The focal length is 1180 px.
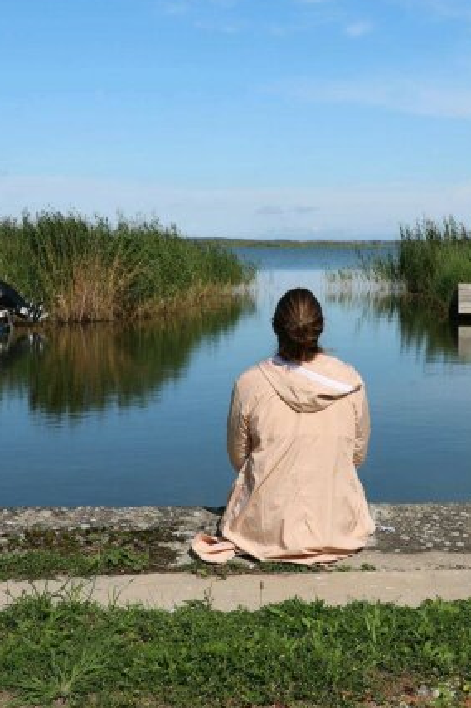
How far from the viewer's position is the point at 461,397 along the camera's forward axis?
60.0 feet

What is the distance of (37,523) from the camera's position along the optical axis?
24.5 ft

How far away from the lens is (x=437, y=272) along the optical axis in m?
34.8

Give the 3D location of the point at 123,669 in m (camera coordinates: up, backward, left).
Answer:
(-1.18, -4.53, 0.42)

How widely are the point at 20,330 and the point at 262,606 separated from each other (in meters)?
25.3

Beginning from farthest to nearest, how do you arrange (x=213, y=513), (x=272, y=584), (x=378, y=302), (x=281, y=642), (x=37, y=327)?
(x=378, y=302) → (x=37, y=327) → (x=213, y=513) → (x=272, y=584) → (x=281, y=642)

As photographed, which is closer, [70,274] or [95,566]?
[95,566]

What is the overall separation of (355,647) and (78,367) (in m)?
18.3

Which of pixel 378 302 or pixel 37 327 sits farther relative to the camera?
pixel 378 302

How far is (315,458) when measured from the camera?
6041 millimetres

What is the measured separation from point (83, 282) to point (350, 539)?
26.1 metres

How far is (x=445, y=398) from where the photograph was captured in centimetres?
1809

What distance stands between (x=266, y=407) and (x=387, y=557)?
1.15m

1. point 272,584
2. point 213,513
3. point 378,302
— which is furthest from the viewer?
point 378,302

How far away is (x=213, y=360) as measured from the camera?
23419 mm

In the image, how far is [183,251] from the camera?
3567cm

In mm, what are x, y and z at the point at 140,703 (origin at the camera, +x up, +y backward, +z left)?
(-1238, -4295, 336)

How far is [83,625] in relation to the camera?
5.09 metres

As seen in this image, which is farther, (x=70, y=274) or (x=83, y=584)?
(x=70, y=274)

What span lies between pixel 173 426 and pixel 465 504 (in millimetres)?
8680

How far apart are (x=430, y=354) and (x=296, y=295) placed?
61.0 feet

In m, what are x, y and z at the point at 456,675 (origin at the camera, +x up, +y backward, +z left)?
(-1.22, -4.54, -0.84)

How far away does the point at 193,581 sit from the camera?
19.4 ft
